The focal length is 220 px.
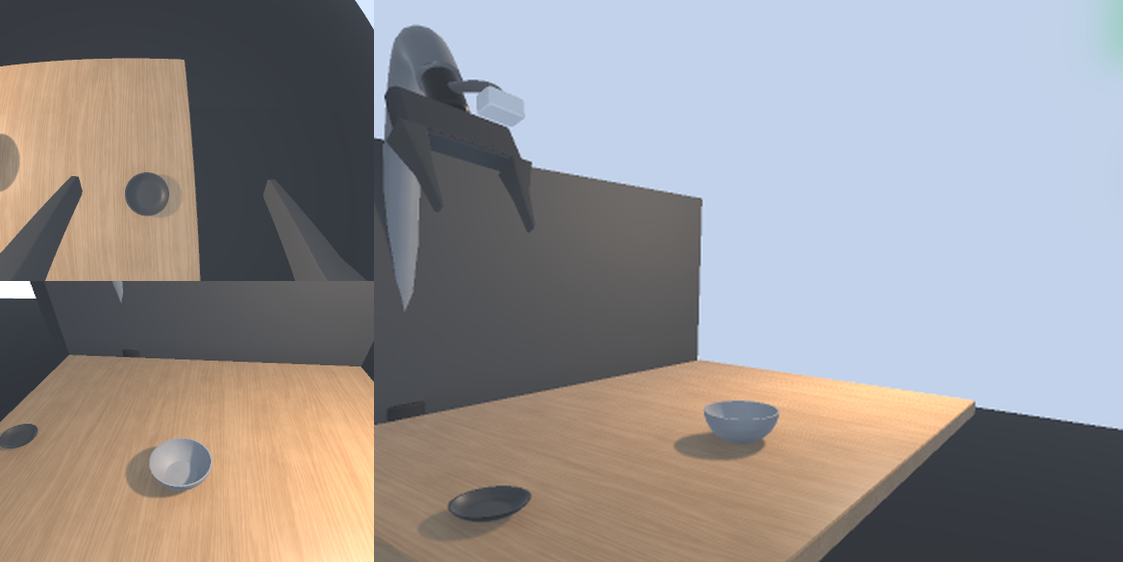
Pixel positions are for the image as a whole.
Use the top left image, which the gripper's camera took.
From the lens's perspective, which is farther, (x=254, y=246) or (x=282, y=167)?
(x=282, y=167)

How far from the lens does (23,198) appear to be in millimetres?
342

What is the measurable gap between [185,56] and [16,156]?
1.44 m

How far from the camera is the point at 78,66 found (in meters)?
0.44

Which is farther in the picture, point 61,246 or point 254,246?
point 254,246

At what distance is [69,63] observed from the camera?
1.426ft

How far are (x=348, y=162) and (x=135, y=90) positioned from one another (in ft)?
6.70

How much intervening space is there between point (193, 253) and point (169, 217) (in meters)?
0.09

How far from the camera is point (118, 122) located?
1.392ft

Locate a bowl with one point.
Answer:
(146, 193)

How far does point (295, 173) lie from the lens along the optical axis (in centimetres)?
150.7

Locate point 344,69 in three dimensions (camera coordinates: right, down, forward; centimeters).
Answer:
(185.7, -77.5, 201.2)

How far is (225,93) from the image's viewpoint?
1.56 meters

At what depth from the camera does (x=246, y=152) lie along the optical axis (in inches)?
57.83

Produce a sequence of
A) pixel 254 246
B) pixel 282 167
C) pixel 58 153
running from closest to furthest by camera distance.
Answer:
pixel 58 153 < pixel 254 246 < pixel 282 167

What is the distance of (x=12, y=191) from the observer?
339 millimetres

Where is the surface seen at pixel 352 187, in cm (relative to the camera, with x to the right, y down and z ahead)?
(152.5, 45.3, 160.3)

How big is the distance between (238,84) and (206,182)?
2.555ft
